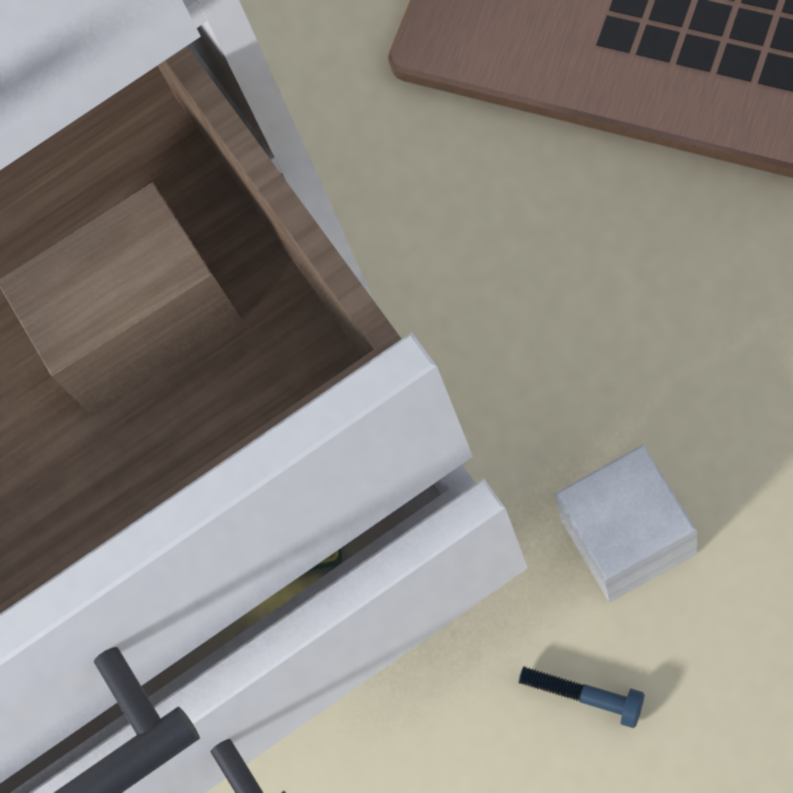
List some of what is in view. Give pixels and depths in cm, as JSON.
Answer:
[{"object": "bolt", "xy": [588, 695], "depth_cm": 69.7}]

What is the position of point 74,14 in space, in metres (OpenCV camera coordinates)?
(-0.083, -0.098, 0.443)

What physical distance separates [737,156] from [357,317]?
1.120 feet

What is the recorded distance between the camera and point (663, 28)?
0.789m

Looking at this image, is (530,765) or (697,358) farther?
(697,358)

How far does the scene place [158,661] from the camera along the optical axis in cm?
51.5

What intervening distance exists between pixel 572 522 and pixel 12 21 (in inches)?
13.42

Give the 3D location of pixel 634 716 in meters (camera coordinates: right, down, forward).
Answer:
(0.095, 0.128, 0.688)

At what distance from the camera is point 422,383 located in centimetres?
45.8

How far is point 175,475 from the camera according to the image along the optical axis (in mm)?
543

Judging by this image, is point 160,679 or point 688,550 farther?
point 688,550

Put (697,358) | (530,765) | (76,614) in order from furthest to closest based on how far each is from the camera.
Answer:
(697,358) → (530,765) → (76,614)

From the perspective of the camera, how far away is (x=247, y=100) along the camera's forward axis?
1.773 ft

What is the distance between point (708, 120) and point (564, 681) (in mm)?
260

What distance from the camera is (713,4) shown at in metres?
0.789

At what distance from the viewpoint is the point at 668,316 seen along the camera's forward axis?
75.6 cm

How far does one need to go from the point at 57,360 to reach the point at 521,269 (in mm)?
305

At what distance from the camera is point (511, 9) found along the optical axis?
80.6cm
